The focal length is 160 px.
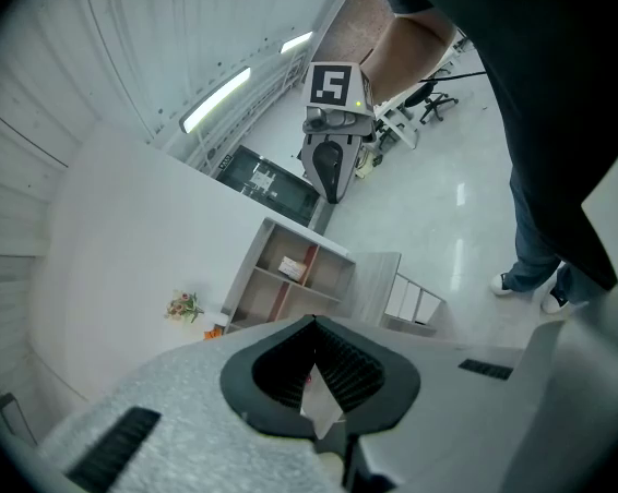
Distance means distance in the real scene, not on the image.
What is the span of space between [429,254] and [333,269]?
91.0 cm

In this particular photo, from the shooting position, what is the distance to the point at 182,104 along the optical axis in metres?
1.243

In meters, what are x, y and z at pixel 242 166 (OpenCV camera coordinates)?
(-1.531, -1.835, 3.406)

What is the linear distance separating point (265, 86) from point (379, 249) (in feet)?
13.481

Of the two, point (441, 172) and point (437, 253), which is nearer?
point (437, 253)

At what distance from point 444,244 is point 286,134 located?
4.247m

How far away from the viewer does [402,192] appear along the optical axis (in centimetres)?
188.7

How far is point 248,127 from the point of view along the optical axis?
3216 millimetres

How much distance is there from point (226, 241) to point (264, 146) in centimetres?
367.4

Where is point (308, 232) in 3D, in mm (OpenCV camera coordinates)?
(-4, -86, 1034)

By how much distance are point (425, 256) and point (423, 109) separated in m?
2.744

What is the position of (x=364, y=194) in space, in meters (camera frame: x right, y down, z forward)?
(0.981, -0.919, 2.758)

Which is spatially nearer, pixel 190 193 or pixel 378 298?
pixel 378 298

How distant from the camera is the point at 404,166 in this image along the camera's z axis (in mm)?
2033

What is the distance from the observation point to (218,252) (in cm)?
84.7

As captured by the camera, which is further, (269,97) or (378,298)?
(269,97)

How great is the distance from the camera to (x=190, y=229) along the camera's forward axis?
797 mm

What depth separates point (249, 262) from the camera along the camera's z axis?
2.808 feet

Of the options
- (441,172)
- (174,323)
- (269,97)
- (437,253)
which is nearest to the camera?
(174,323)

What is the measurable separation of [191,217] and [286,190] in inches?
123.79

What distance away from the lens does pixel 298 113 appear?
385.7cm

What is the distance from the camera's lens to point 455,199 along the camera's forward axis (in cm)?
117.7

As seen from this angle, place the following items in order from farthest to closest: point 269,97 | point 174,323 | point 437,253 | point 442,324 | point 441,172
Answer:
point 269,97, point 441,172, point 437,253, point 442,324, point 174,323
